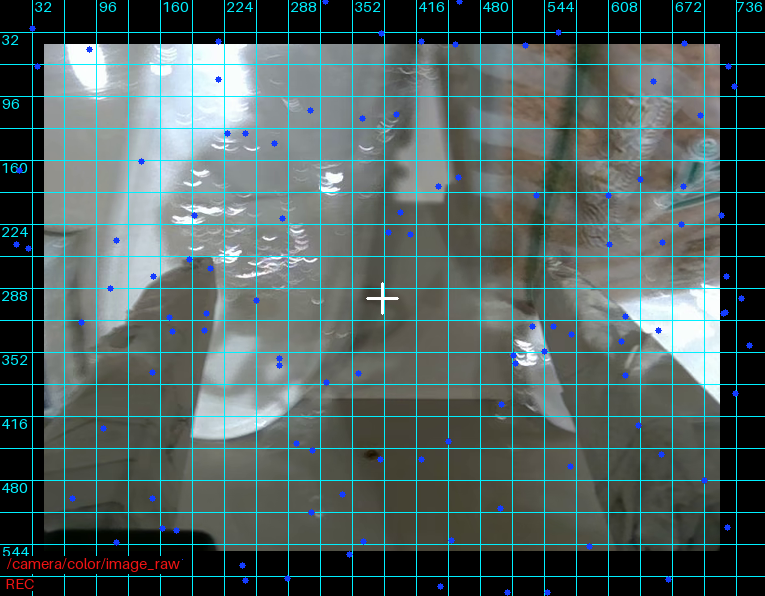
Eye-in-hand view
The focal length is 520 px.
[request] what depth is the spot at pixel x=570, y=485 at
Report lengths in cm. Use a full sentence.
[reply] From the viewpoint of this photo, the spot at pixel x=570, y=485 is 22.6cm away.
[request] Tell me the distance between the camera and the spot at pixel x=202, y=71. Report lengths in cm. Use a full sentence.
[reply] The image puts the spot at pixel x=202, y=71 at a depth of 20.4cm.
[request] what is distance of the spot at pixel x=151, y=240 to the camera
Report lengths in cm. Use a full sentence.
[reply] The spot at pixel x=151, y=240 appears at a camera distance of 22.9cm.
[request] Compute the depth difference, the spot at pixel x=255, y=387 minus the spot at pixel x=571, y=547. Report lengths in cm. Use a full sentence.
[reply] The spot at pixel x=255, y=387 is farther from the camera than the spot at pixel x=571, y=547 by 5.1cm.
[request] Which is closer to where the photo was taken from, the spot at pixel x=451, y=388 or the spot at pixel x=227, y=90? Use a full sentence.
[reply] Of the spot at pixel x=451, y=388 and the spot at pixel x=227, y=90, the one in front from the camera's view is the spot at pixel x=227, y=90.
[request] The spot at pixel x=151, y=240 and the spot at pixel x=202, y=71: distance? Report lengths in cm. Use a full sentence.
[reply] distance from the spot at pixel x=151, y=240 to the spot at pixel x=202, y=71 is roughly 7.7cm
